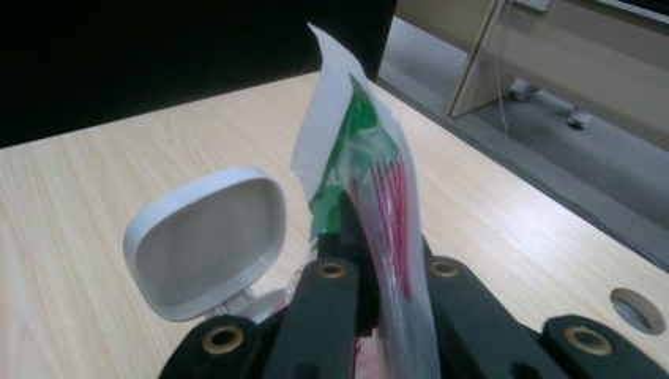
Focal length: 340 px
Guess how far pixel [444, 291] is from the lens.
approximately 2.6 inches

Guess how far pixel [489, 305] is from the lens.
approximately 2.4 inches

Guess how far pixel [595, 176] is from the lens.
approximately 61.8 inches

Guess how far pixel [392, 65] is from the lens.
approximately 82.9 inches

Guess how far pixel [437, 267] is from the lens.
approximately 2.9 inches

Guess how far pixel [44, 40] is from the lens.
approximately 21.4 inches

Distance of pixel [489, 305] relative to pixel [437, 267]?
approximately 0.6 inches

